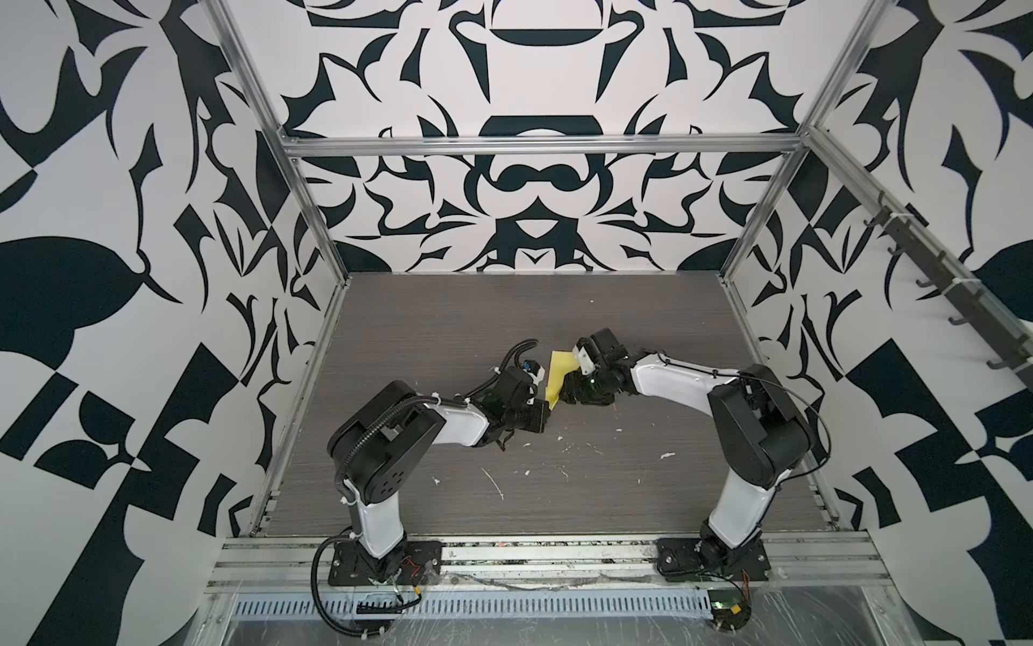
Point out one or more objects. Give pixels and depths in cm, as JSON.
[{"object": "aluminium front rail frame", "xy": [816, 562], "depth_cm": 76.9}, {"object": "white slotted cable duct", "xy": [432, 604], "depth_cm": 71.7}]
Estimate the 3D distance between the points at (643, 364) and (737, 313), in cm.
69.6
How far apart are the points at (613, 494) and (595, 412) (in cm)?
18.1
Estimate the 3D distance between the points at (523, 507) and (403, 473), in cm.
40.3
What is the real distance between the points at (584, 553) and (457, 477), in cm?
29.1
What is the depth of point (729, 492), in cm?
59.4
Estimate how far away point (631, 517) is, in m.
0.81
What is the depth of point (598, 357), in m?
0.80
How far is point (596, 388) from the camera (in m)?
0.83
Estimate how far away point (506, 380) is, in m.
0.76
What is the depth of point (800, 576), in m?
0.74
